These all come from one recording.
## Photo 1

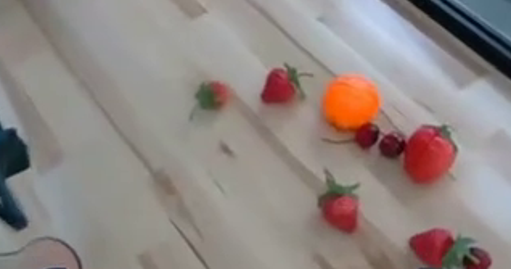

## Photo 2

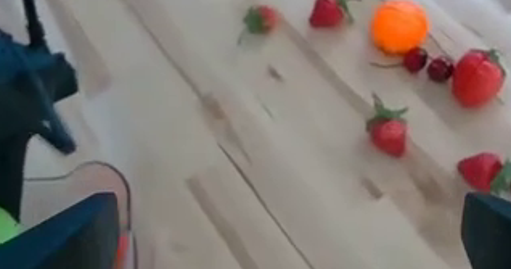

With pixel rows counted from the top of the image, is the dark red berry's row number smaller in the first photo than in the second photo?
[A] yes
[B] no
B
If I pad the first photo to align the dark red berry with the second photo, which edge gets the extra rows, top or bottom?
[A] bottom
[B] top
A
